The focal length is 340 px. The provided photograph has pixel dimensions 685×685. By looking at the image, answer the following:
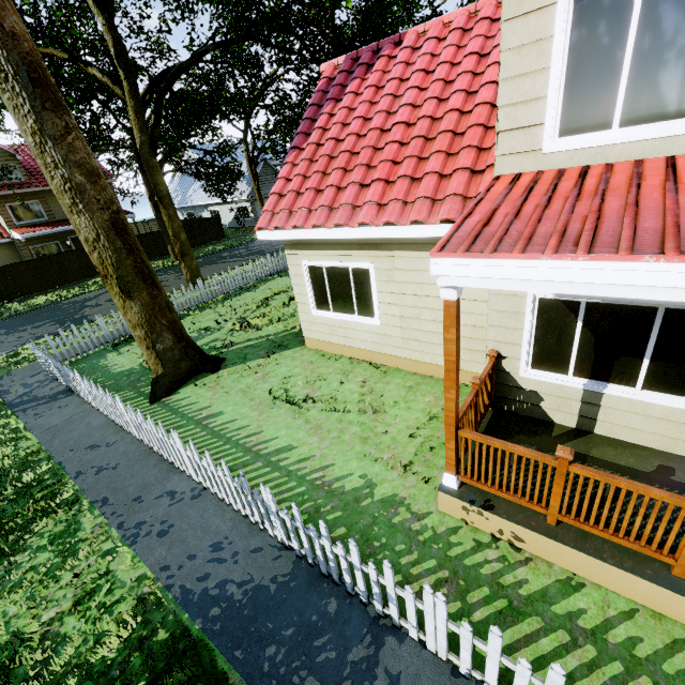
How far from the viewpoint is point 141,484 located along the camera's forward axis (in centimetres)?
599

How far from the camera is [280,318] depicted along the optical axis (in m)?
11.6

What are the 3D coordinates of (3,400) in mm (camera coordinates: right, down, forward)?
(-9628, 1658, 9734)

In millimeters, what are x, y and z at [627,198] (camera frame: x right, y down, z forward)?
(2414, -1218, 2898)

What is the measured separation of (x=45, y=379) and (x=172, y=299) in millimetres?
4944

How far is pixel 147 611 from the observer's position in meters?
4.14

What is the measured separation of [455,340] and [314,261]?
508 cm

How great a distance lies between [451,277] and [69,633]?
19.5 ft

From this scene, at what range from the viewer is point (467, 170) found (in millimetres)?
5281

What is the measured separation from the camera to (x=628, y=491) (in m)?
4.07

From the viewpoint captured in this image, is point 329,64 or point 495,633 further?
point 329,64

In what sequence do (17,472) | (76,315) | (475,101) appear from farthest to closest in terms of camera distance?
(76,315) > (17,472) > (475,101)

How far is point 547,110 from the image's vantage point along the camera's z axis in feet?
12.1

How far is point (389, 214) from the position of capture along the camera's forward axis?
575 centimetres

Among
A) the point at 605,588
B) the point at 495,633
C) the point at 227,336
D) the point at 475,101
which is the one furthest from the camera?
the point at 227,336

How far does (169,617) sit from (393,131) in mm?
8172

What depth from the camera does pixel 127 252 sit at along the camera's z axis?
7656mm

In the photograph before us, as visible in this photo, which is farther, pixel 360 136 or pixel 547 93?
pixel 360 136

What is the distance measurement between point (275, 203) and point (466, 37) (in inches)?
188

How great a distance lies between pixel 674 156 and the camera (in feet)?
10.7

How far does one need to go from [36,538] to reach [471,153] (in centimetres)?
905

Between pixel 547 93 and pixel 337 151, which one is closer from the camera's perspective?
pixel 547 93

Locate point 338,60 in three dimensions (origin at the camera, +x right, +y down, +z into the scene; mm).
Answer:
(-92, -6890, 8367)
